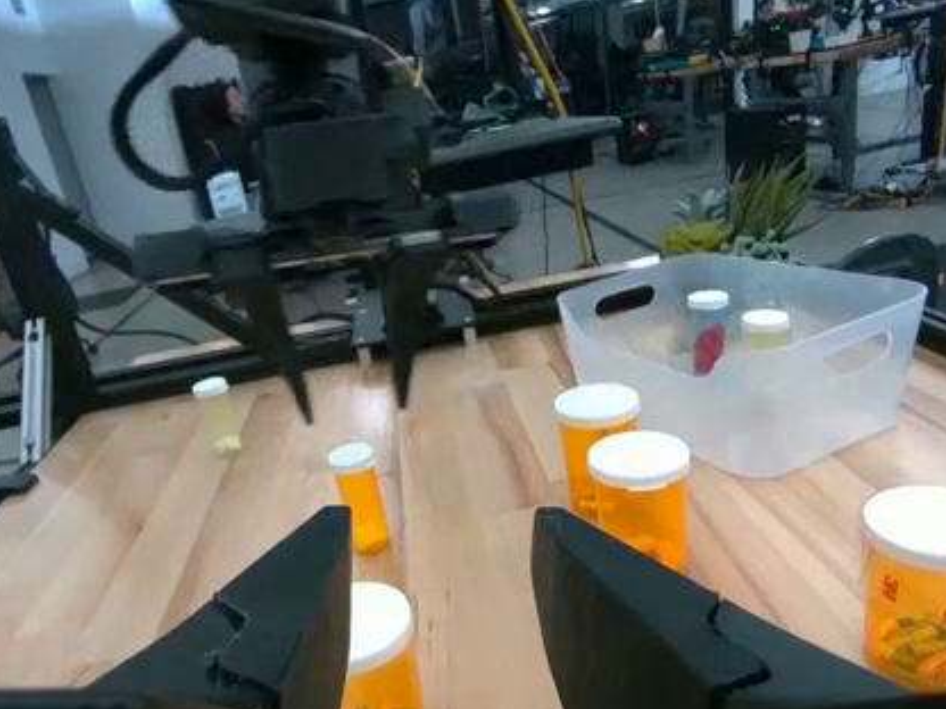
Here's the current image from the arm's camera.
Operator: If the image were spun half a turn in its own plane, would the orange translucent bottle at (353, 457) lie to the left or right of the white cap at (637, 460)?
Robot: right
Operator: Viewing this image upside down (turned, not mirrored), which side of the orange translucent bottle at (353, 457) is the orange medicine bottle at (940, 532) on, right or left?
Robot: left
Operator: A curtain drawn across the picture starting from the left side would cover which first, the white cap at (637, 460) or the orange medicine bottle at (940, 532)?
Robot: the white cap
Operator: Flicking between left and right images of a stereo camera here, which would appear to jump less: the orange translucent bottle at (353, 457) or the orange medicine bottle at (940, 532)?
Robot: the orange translucent bottle
